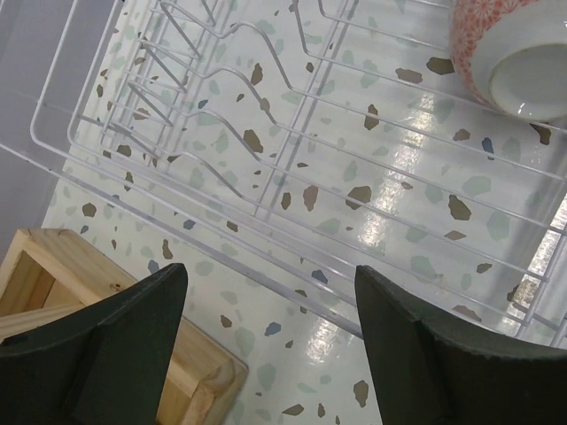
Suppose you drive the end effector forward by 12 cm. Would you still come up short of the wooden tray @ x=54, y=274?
No.
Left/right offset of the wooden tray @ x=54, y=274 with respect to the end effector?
Roughly 0.190 m to the left.
